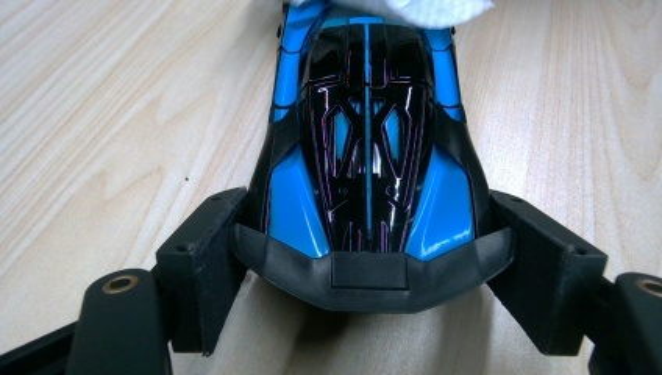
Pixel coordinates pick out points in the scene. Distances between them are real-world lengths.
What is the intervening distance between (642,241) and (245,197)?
12.4 centimetres

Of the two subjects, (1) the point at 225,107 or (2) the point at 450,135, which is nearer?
(2) the point at 450,135

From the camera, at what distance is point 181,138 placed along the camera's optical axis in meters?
0.14

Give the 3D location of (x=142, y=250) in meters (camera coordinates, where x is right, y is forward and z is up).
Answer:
(-0.065, 0.117, -0.022)

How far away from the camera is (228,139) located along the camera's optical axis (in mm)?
136

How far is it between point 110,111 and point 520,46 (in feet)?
0.60

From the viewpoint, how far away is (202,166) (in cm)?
13.1

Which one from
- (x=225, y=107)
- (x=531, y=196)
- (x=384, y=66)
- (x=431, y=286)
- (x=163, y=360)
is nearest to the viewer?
(x=163, y=360)

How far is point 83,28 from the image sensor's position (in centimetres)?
17.2

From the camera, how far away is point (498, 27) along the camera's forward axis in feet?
0.51

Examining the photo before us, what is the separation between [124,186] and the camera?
0.422 feet

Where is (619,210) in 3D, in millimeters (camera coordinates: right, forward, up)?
(97, 113, -8)

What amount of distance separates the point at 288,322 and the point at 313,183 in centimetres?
4.8

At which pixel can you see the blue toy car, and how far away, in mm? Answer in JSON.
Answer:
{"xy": [367, 157], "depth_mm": 80}

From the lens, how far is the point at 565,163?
0.12 metres

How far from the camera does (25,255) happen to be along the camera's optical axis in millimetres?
118

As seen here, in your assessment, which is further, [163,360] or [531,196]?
[531,196]

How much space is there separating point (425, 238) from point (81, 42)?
19.1 centimetres
